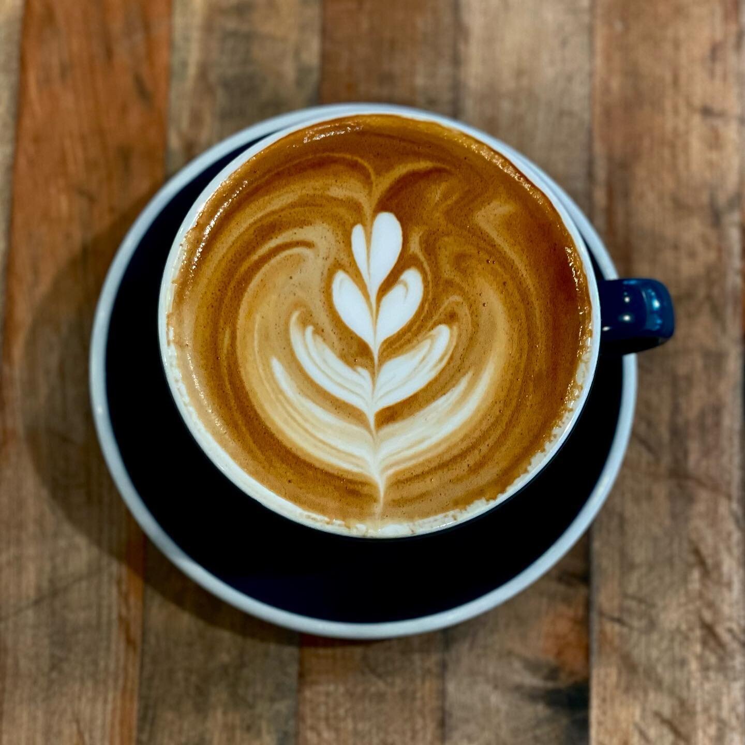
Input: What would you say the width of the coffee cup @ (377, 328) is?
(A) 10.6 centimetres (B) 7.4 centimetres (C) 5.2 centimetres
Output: A
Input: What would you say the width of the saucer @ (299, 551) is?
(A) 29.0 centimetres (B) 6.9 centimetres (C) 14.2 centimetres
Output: C
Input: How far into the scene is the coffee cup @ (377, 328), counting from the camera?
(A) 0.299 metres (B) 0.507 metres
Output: A
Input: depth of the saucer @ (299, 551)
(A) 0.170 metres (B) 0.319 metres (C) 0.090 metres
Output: B
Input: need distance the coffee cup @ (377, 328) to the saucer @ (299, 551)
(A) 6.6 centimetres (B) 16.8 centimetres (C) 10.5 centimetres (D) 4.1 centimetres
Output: A
